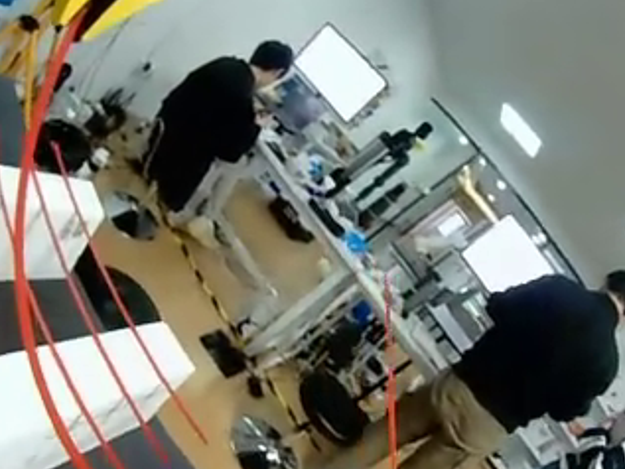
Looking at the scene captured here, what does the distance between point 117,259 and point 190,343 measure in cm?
53.3

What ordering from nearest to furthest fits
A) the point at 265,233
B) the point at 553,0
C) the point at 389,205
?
1. the point at 553,0
2. the point at 265,233
3. the point at 389,205

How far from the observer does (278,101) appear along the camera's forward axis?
8.234 feet

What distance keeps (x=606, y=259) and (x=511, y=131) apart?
74.14 inches

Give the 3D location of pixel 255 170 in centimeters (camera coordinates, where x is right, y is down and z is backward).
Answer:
(-56.8, -63.8, -405.0)

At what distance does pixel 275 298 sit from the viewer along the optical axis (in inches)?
84.29

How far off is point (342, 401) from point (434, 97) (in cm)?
548.4

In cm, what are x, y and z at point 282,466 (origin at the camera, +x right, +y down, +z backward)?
(-16.0, 97.3, -158.5)

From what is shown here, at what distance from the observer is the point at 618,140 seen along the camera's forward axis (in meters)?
2.40

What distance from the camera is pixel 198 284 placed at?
86.01 inches

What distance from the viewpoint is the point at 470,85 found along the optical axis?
466.2 centimetres

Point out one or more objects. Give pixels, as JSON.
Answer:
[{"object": "red band", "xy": [24, 308]}]

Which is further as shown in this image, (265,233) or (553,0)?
(265,233)

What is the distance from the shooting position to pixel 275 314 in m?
2.11

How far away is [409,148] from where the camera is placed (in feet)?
13.26

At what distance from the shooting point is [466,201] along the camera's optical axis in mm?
5442

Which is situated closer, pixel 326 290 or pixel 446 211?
pixel 326 290

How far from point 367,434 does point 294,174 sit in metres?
1.24
